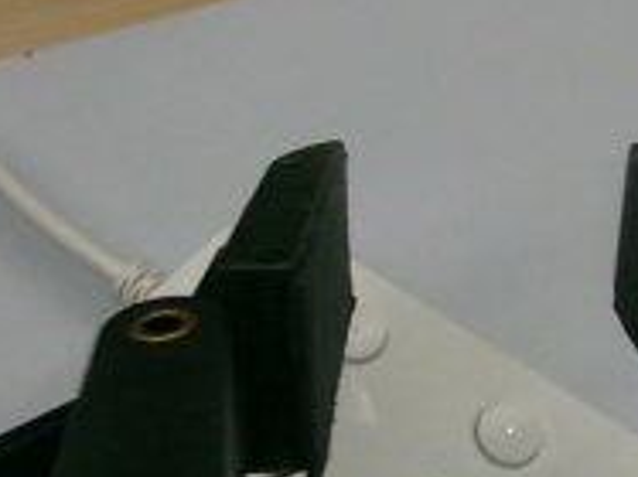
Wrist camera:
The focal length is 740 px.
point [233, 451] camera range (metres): 0.064
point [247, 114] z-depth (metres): 0.265
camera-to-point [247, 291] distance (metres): 0.082
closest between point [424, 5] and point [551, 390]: point [551, 390]
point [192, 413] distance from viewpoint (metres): 0.067
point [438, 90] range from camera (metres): 0.267
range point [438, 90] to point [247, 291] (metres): 0.201
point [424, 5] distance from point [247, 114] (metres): 0.090
